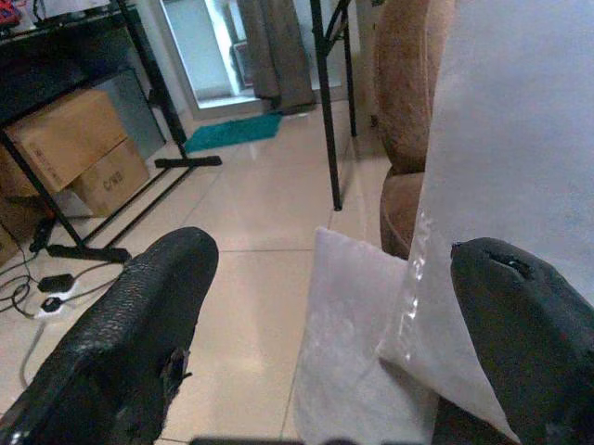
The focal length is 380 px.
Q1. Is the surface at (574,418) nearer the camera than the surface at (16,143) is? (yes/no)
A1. Yes.

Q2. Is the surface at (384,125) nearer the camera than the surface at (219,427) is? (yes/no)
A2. Yes.

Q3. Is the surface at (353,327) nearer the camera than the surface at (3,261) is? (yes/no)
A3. Yes.

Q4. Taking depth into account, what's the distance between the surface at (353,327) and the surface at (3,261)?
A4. Close to 144.3 cm.

